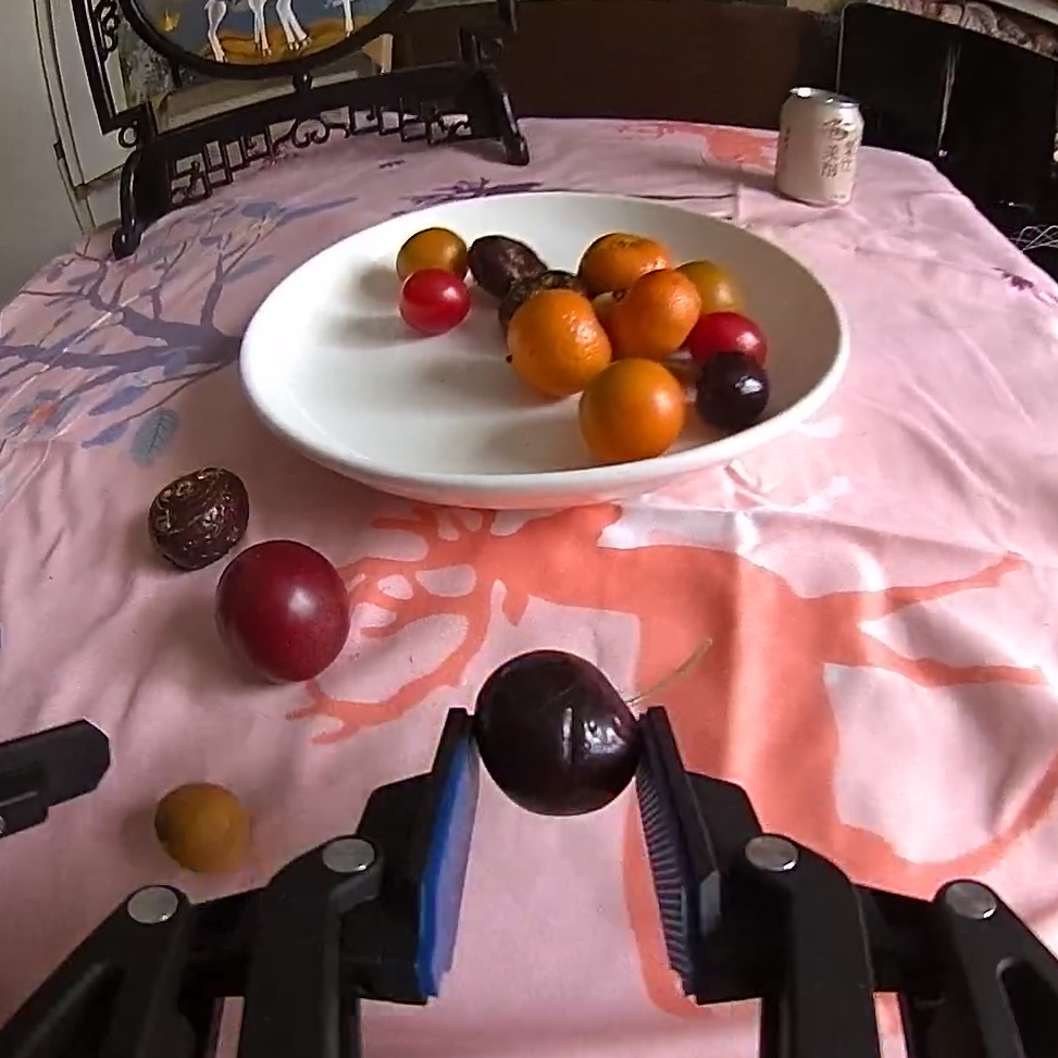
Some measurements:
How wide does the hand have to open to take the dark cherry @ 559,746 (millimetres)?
27 millimetres, roughly.
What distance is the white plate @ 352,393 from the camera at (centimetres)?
It's 26.5 centimetres away.
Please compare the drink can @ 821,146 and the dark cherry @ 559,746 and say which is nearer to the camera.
The dark cherry is the nearer one.
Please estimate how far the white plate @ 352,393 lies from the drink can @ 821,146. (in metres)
I'd say 0.394 metres.
